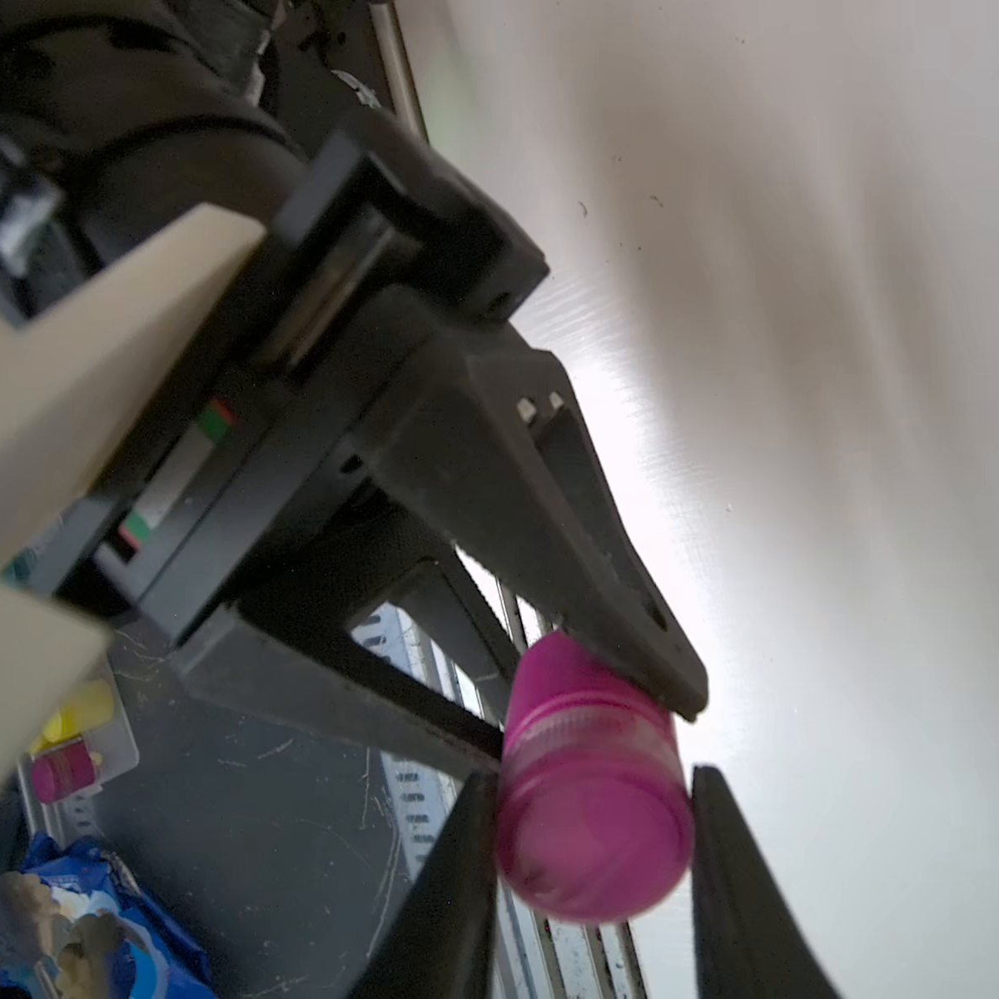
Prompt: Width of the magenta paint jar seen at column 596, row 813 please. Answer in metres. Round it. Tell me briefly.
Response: My estimate is 0.03 metres.

